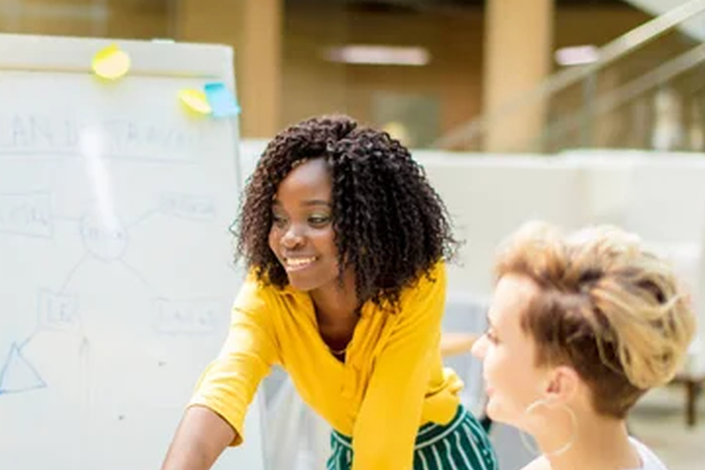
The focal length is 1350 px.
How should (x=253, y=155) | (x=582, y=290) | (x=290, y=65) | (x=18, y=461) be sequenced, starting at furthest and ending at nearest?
(x=290, y=65) > (x=253, y=155) > (x=18, y=461) > (x=582, y=290)

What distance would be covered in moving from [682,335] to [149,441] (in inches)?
59.3

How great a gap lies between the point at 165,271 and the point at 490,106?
734cm

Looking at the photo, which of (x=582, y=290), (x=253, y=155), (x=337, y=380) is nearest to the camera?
(x=582, y=290)

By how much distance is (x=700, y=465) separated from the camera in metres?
5.58

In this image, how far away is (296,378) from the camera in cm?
199

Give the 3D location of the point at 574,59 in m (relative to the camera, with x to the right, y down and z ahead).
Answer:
(2.22, -1.75, 13.64)

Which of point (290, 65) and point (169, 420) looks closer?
point (169, 420)

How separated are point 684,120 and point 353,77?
6.37m

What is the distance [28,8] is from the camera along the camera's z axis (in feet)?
25.2

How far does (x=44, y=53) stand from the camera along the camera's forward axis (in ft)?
8.55

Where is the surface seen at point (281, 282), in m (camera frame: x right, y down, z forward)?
(-0.10, 0.07, 1.94)

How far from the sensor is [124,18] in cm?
876

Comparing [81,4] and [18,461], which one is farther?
[81,4]

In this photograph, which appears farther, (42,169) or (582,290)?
(42,169)

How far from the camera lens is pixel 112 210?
2620mm

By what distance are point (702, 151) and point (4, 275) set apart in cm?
565

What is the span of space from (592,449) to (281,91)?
9.95 metres

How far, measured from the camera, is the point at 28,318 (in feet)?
8.10

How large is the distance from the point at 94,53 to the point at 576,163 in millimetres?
4335

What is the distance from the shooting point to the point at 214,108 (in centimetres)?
276

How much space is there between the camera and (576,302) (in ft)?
4.15

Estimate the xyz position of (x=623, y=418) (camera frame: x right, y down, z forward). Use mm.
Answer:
(266, 180, 1334)
